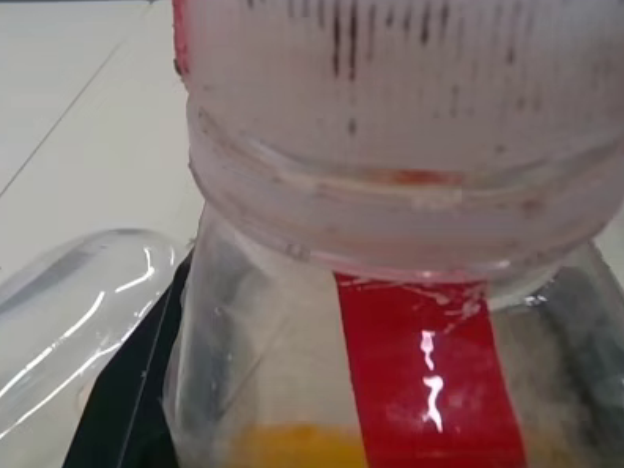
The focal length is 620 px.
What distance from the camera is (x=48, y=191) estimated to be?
0.34m

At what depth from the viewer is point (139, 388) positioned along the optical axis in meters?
0.07

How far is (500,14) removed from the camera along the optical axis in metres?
0.06

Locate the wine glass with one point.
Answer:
(44, 352)

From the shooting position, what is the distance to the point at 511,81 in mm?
58

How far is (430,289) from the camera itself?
59 millimetres

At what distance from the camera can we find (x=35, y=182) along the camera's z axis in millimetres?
350
